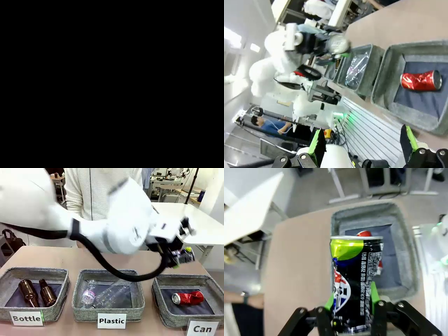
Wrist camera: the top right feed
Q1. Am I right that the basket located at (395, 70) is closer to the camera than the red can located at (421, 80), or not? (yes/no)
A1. no

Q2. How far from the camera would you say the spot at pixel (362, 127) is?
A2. approx. 82.2 centimeters

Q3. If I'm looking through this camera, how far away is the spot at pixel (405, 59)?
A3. approx. 46.9 centimeters

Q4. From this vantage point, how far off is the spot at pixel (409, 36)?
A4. approx. 48.7 centimeters

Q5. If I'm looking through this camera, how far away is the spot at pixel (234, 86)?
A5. approx. 311.5 centimeters

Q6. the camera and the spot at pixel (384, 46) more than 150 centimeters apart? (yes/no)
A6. no

